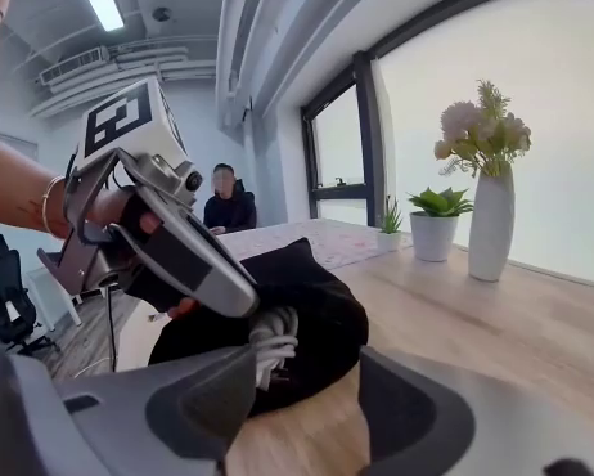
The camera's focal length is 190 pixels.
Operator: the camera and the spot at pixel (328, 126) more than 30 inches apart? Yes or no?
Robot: Yes
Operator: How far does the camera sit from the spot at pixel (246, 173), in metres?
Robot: 2.626 metres
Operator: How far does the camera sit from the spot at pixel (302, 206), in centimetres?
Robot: 202.3 centimetres
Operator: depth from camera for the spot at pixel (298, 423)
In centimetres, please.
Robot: 11.1 centimetres
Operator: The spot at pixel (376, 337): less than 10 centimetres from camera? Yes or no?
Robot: No
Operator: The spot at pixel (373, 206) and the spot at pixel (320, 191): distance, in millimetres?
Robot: 803 millimetres
